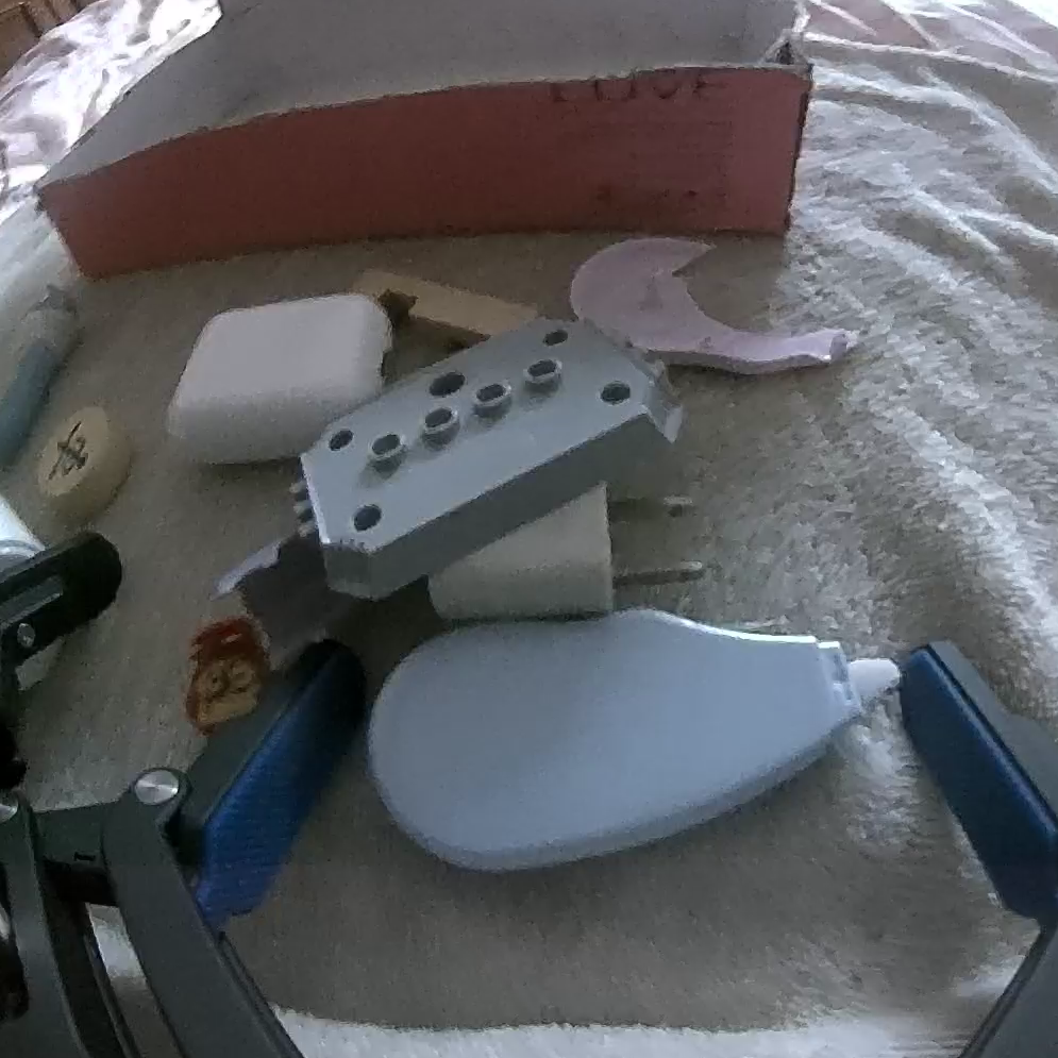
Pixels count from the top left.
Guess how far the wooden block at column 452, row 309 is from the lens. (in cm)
14.7
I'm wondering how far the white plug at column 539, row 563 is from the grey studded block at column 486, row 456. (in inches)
0.8
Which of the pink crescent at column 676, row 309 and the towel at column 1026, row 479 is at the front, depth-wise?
towel
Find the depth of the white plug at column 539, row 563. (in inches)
3.8
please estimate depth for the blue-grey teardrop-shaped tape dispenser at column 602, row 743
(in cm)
8.9
